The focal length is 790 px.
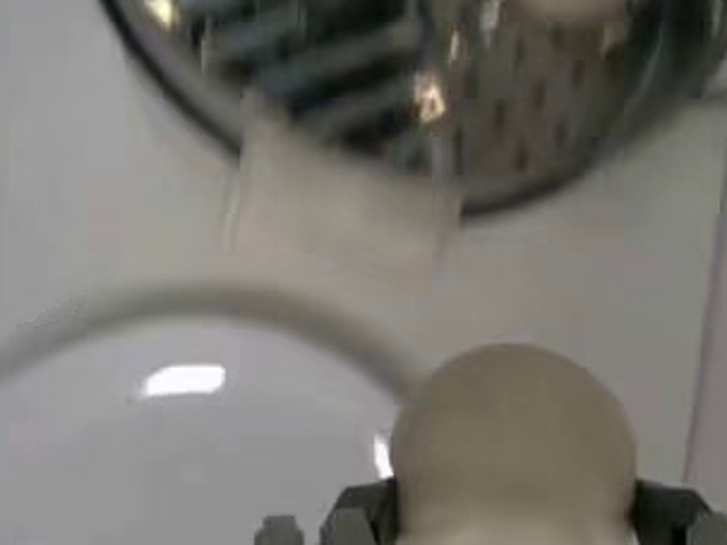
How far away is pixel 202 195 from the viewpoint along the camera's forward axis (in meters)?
0.486

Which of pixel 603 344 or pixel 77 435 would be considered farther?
pixel 603 344

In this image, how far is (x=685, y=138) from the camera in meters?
0.547

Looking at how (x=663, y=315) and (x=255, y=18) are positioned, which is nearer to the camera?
(x=255, y=18)

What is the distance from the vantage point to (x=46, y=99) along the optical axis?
18.83 inches

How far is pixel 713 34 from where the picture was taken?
0.321 metres

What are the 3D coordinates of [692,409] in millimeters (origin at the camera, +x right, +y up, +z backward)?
(232, -96, -524)

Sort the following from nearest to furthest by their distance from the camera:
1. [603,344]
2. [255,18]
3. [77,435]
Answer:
[255,18] < [77,435] < [603,344]

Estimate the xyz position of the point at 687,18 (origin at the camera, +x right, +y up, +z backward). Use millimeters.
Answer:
(142, 112, -333)

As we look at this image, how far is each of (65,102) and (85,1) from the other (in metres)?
0.061

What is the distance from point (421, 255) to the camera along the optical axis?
50.4 centimetres

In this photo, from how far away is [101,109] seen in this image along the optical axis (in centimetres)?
48.2

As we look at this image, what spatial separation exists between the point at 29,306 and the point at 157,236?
77 millimetres

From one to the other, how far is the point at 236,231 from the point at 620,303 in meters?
0.258

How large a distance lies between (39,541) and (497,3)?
0.366 metres

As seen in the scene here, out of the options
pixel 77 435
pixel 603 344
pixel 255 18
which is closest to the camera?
pixel 255 18

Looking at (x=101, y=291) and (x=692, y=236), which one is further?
(x=692, y=236)

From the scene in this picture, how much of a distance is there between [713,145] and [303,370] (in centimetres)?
33.8

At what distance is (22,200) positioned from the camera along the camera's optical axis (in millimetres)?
469

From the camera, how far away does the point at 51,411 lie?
44.8 cm

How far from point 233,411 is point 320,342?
0.211 feet

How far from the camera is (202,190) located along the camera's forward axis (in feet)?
1.595

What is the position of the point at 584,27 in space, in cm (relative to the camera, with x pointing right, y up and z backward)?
(10.3, 11.4, -36.1)
